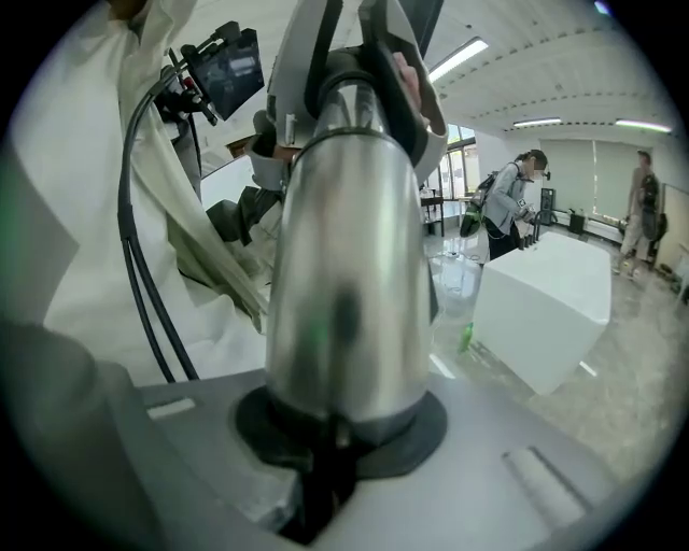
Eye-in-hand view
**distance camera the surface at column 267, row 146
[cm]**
About 10.8 centimetres

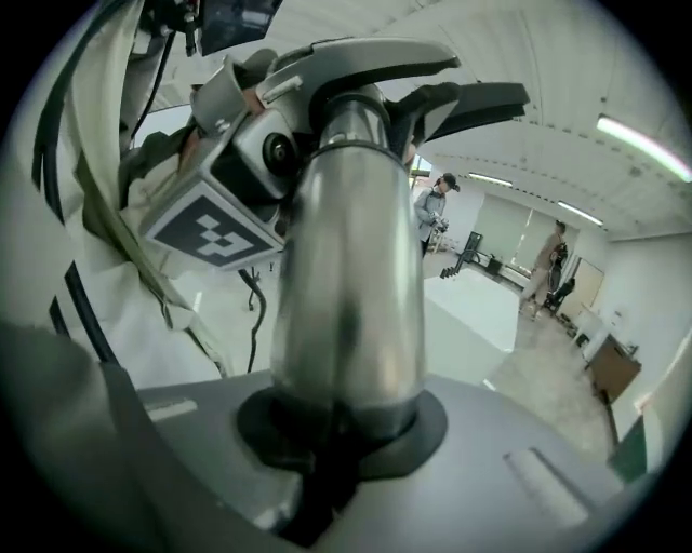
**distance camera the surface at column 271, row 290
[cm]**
About 162.1 centimetres

